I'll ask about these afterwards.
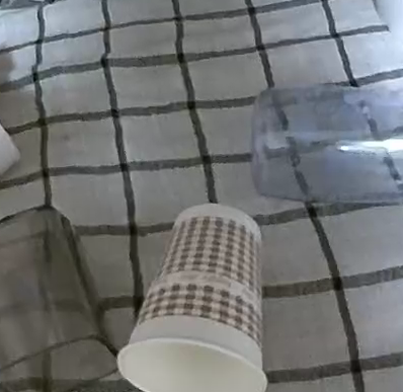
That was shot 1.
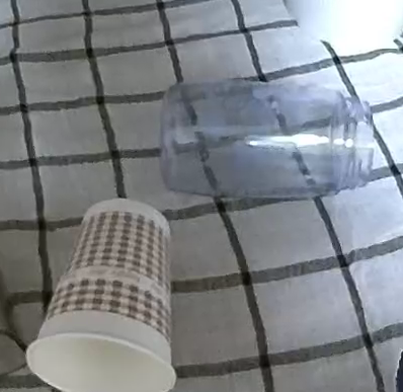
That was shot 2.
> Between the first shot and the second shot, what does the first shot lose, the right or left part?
Right.
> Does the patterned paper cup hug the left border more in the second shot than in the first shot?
Yes.
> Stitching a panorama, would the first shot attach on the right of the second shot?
No.
